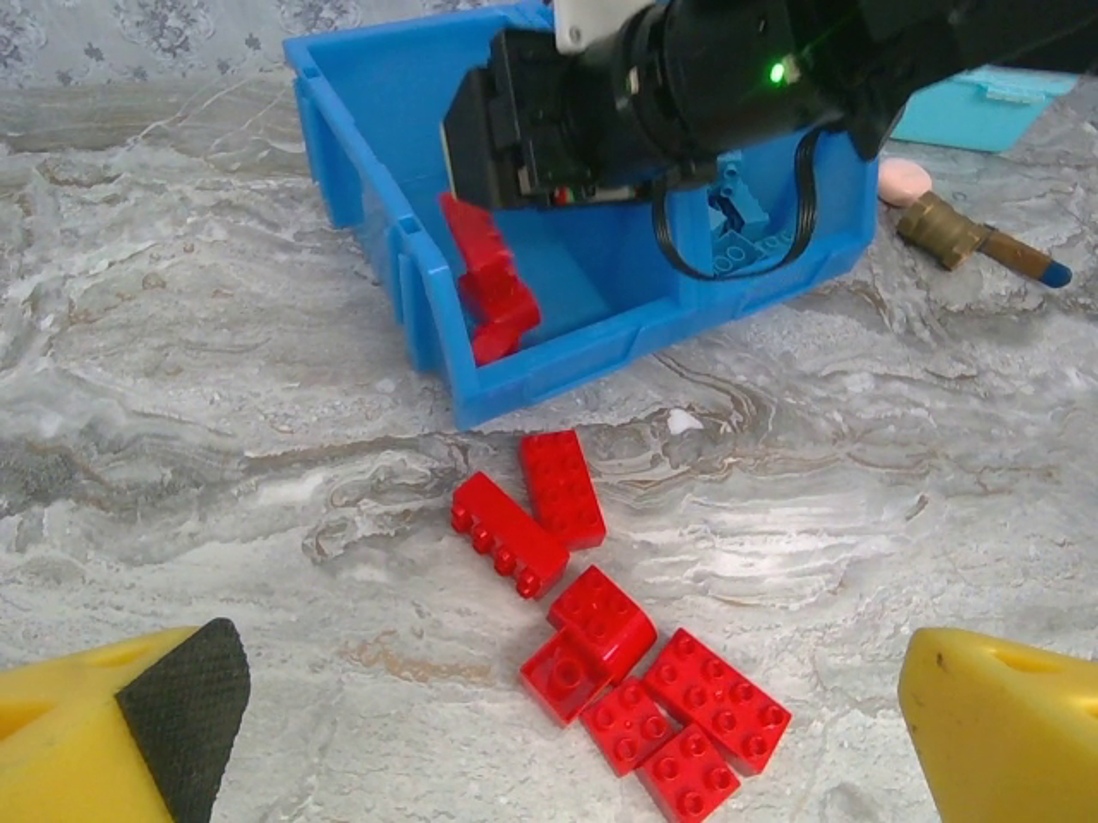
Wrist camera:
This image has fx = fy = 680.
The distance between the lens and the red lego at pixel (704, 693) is 30.6 cm.
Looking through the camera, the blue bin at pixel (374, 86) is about 42.4 cm away.
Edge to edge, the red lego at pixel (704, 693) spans 3.1 cm.
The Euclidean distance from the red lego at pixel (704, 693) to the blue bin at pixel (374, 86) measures 40.0 cm.
